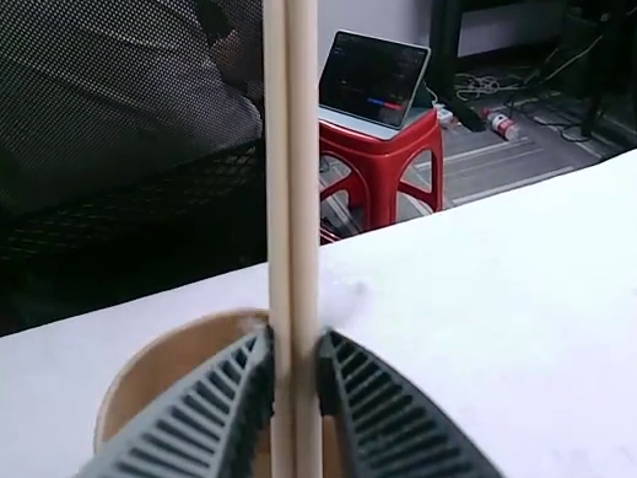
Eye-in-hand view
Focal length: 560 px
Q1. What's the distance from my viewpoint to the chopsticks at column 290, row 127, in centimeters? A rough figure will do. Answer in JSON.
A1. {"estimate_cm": 13}

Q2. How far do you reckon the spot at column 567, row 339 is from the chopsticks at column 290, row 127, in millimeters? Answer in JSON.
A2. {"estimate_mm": 338}

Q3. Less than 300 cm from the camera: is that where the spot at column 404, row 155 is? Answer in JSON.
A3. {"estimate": true}

